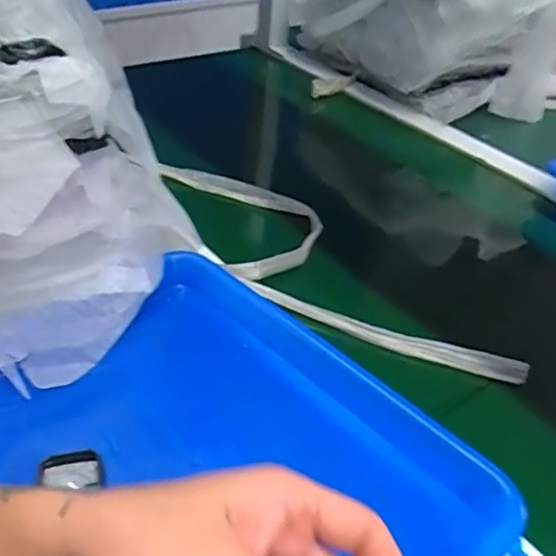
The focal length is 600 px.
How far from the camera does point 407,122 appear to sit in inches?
32.79

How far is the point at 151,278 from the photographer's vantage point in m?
0.46

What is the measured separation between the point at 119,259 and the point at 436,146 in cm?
51.9

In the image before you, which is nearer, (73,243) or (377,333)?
(73,243)

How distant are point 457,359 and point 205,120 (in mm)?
789

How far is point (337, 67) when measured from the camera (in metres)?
0.91

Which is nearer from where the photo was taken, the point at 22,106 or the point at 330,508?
the point at 330,508

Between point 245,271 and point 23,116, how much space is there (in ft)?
0.70

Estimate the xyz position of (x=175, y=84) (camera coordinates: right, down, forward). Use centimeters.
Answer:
(-17.9, -33.6, 105.5)

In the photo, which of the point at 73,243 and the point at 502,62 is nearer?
the point at 73,243

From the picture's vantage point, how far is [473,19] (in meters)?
0.78

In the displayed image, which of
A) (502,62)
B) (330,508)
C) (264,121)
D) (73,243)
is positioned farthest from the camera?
(264,121)

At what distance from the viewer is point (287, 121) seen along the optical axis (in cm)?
106.0

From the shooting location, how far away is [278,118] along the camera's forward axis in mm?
1068

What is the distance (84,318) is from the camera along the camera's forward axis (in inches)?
17.12

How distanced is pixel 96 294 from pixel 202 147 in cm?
73.9

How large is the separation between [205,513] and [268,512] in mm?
28

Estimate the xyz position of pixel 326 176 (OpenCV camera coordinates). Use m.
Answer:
(0.078, -0.164, 0.975)

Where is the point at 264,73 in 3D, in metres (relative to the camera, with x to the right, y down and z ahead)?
(-0.023, -0.349, 1.035)

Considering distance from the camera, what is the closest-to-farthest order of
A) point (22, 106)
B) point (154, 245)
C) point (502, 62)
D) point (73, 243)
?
point (22, 106), point (73, 243), point (154, 245), point (502, 62)

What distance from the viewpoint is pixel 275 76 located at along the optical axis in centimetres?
98.9

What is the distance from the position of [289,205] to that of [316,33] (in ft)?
1.25

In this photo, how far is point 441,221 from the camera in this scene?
1009 millimetres
